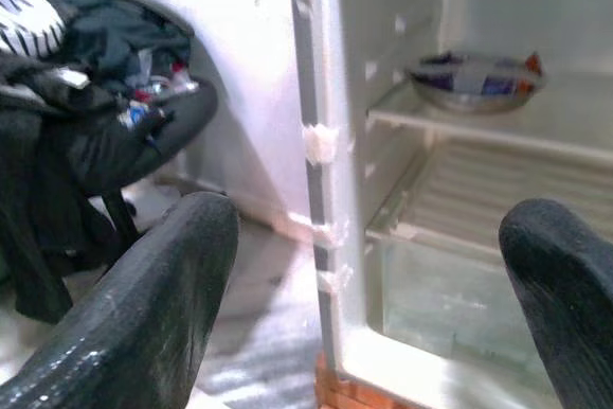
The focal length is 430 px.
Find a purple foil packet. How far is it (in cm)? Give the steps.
Position in the image: (476, 71)
Opposite edges: (414, 67), (537, 82)
Apparent size = √((537 - 414)² + (82 - 67)²) = 124 px
Real size ≈ 14.7 cm
Depth = focal length · real size / apparent size = 430 · 14.7 / 124 = 51.0 cm
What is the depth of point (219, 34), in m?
1.00
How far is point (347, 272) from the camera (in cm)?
56.0
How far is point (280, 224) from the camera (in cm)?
126.1
